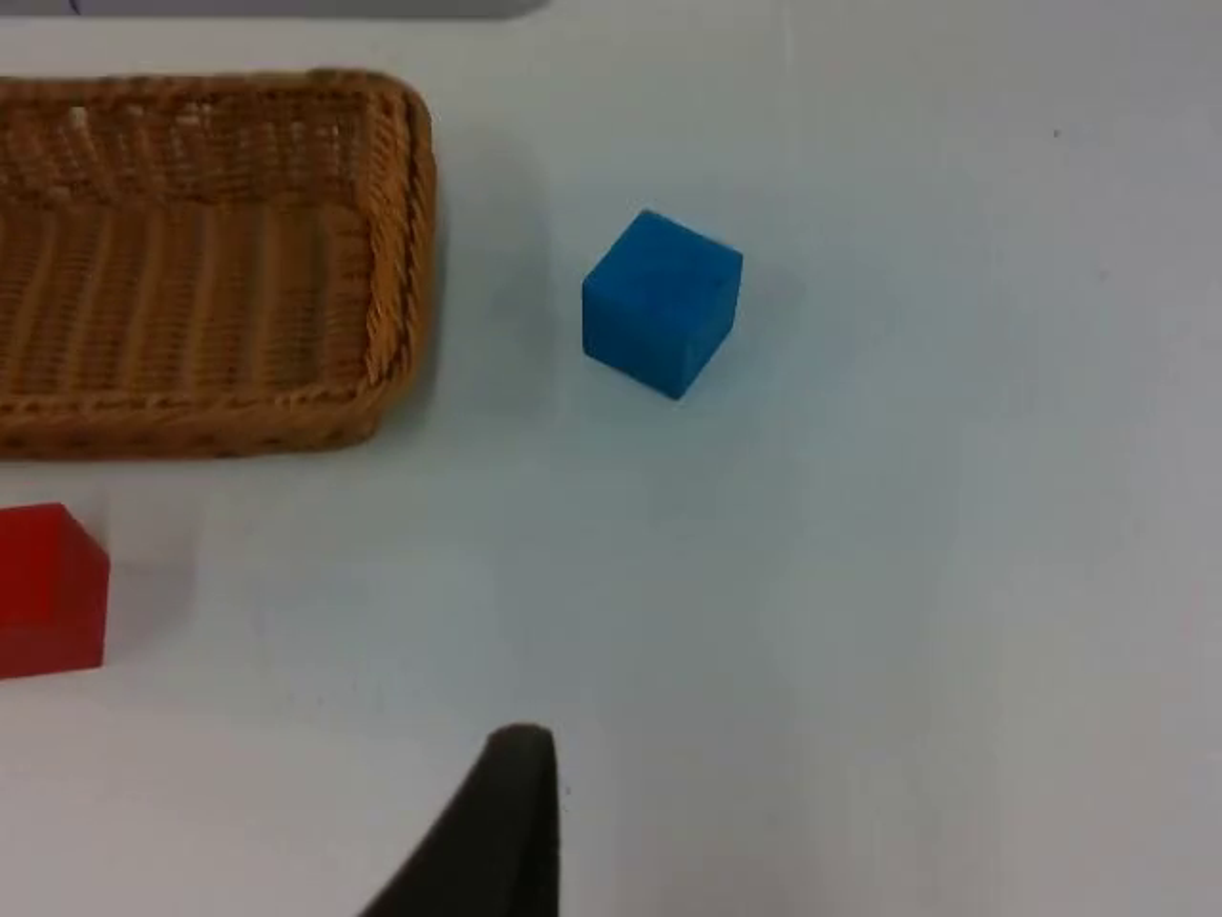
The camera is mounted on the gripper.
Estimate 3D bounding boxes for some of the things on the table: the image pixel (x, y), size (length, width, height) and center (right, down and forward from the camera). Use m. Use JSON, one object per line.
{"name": "blue cube", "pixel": [663, 298], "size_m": [0.054, 0.052, 0.050], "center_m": [0.023, -0.061, 0.501]}

